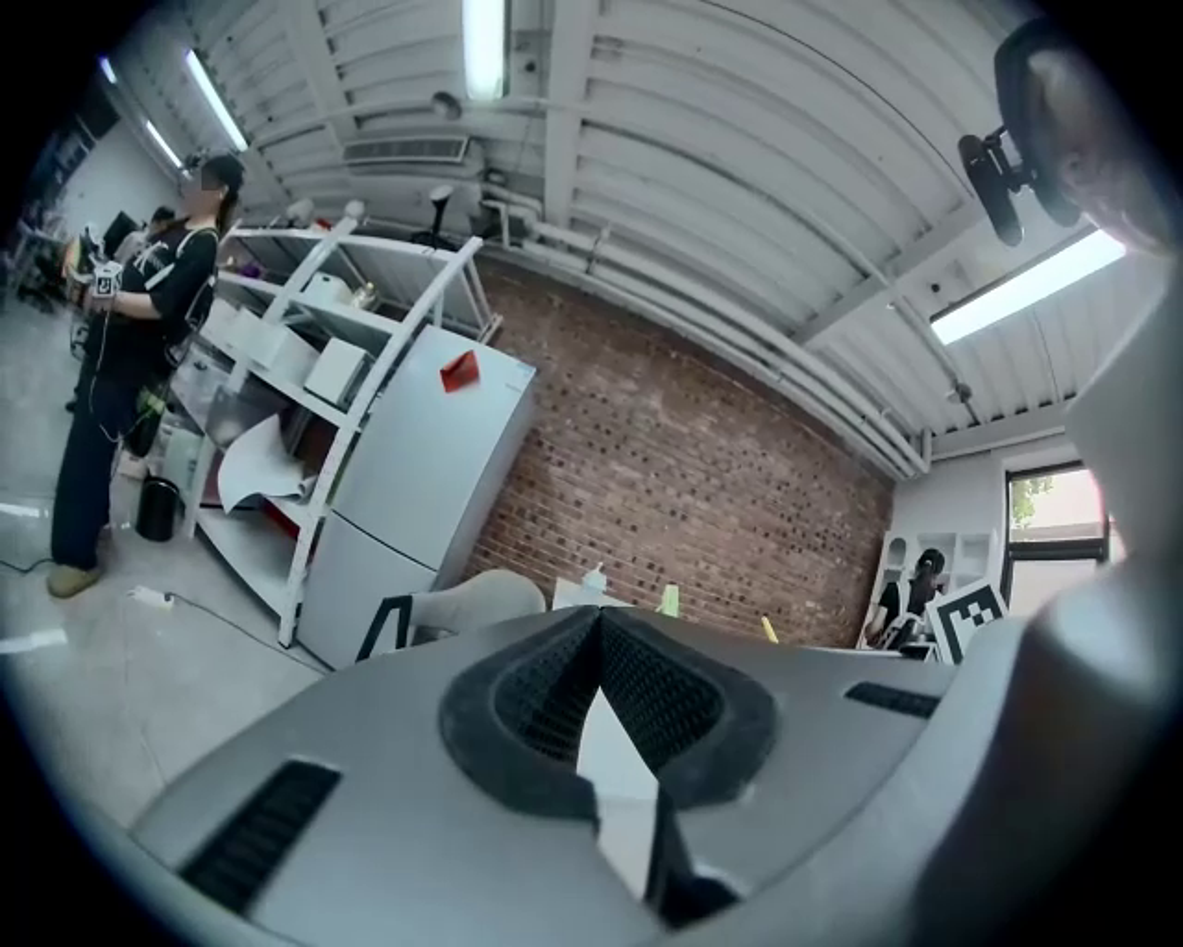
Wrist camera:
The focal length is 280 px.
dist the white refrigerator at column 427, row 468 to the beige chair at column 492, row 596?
511 mm.
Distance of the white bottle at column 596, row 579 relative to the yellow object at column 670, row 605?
299 mm.
